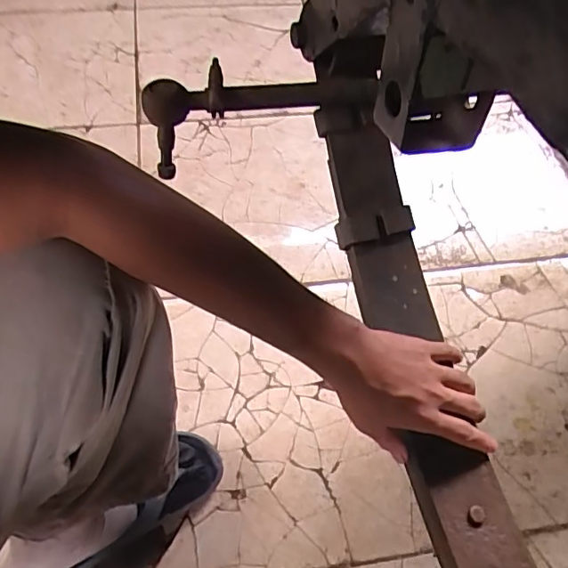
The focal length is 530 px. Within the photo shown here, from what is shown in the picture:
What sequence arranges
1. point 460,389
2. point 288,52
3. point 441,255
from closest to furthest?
point 460,389
point 441,255
point 288,52

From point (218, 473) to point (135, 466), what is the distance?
20.5 cm

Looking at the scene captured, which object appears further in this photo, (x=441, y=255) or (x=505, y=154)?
(x=505, y=154)

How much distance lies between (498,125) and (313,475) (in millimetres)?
825

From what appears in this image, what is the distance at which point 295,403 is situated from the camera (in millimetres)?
753

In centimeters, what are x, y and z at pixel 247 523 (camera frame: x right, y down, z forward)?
(-4.5, 29.6, 66.0)

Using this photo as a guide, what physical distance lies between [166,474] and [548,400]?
56.3 centimetres

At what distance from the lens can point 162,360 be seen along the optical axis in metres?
0.43

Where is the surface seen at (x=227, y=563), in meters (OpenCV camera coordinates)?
(-0.067, 0.331, 0.631)

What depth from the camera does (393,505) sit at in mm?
688

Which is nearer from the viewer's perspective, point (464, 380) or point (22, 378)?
point (22, 378)

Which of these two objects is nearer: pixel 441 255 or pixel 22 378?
pixel 22 378

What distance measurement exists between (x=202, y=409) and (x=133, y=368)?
383mm

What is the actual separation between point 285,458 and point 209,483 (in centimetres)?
10.8

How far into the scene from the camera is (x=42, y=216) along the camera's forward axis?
28.1 cm

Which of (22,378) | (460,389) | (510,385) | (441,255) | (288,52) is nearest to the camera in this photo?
(22,378)

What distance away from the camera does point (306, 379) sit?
30.30 inches

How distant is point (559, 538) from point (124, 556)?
0.54 meters

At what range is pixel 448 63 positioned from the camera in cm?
32.8

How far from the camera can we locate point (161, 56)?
3.433ft

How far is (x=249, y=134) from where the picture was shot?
100.6 centimetres

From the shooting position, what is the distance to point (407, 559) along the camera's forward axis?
65.3 centimetres

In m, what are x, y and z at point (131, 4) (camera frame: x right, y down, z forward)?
(-0.329, -0.603, 1.149)
